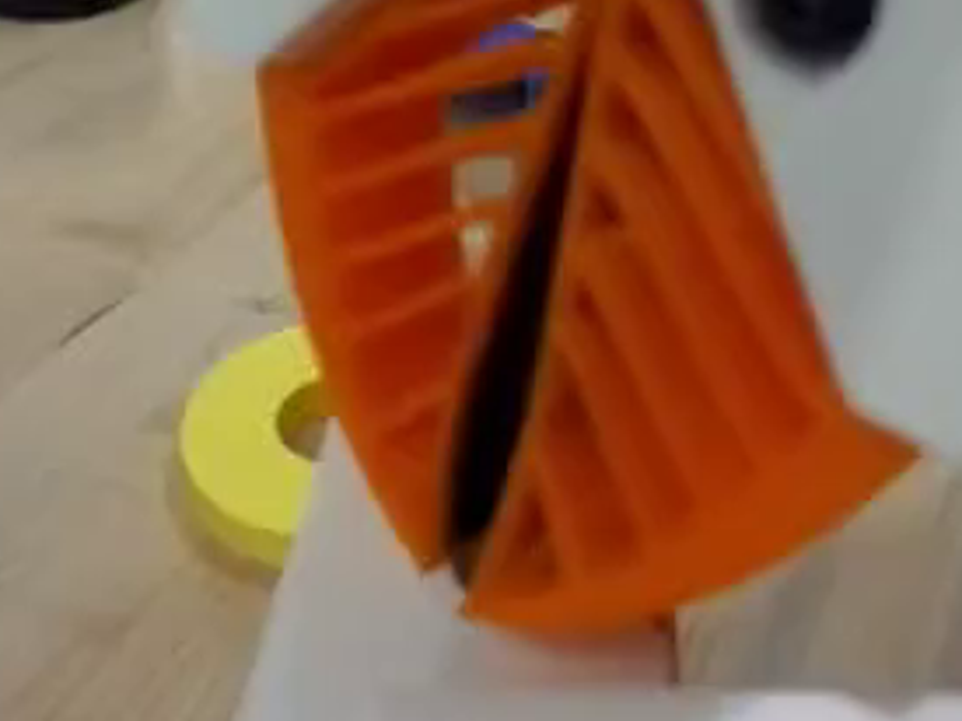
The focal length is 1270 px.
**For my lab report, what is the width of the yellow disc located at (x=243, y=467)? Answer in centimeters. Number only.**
3.2

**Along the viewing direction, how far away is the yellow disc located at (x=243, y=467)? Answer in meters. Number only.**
0.349

